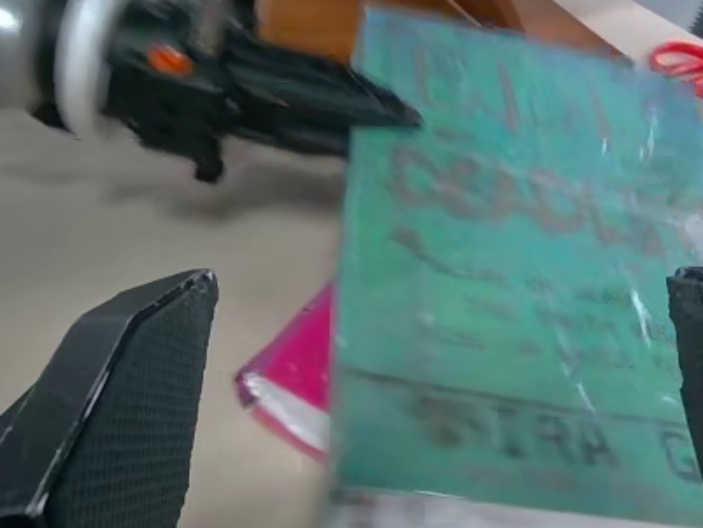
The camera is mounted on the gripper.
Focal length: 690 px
Which is the closer of the two, the surface at (165,383) or the surface at (567,255)? Answer: surface at (165,383)
How far off is the surface at (137,337) from the surface at (274,428) in m? Answer: 0.148
How much further from the lens than the surface at (137,337) is the surface at (274,428) in m? Answer: 0.142
